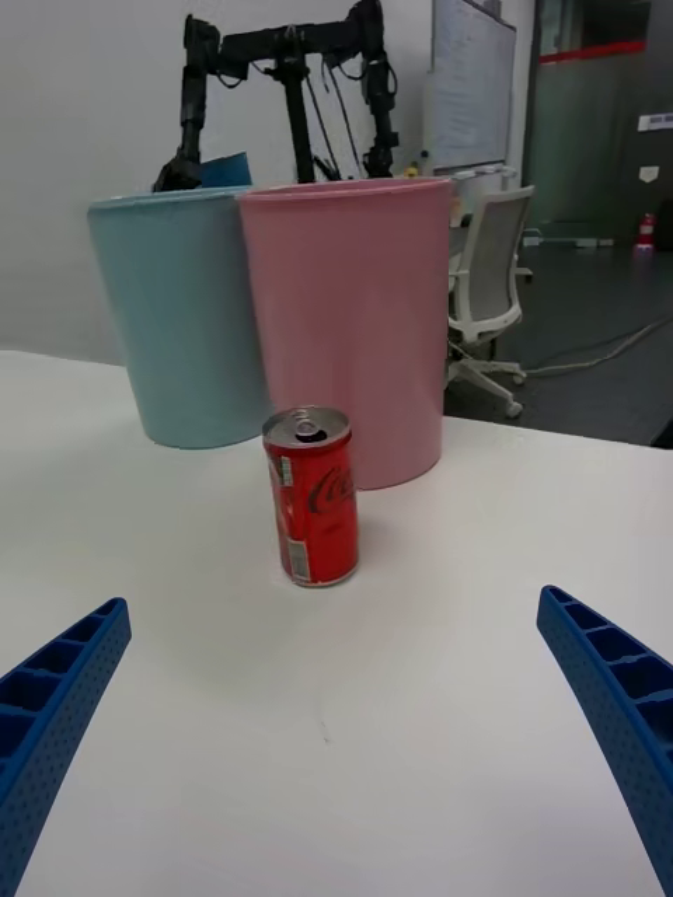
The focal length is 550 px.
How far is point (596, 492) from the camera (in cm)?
42.0
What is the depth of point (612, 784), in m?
0.23
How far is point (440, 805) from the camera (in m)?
0.23
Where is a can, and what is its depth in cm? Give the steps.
Position in the image: (311, 515)
Opposite edges: (304, 407), (318, 587)
Size in pixels = sqrt((318 - 304)^2 + (587 - 407)^2) = 181 px
Physical size: about 11.3 cm
Distance from the camera = focal length * physical size / size in pixels = 550 * 11.3 / 181 = 34.3 cm
